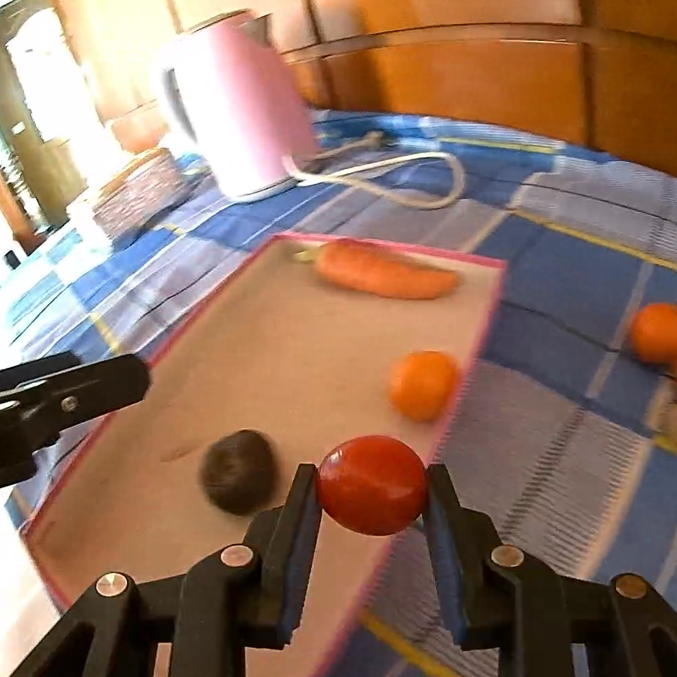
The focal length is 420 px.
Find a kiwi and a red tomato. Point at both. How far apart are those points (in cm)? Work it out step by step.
Kiwi: at (236, 465), depth ≈ 19.5 cm
Red tomato: at (373, 477), depth ≈ 10.7 cm
Offset in the image plane ≈ 6.9 cm
Depth offset = 19.5 - 10.7 = 8.8 cm
Distance = √(offset in the image plane² + depth offset²) = √(6.9² + 8.8²) = 11.2 cm
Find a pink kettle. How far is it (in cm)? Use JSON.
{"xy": [229, 94], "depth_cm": 39.1}
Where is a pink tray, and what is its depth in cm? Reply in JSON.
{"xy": [282, 353], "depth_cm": 27.4}
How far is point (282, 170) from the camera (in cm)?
46.4
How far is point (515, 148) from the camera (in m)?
0.422
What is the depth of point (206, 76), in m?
0.374
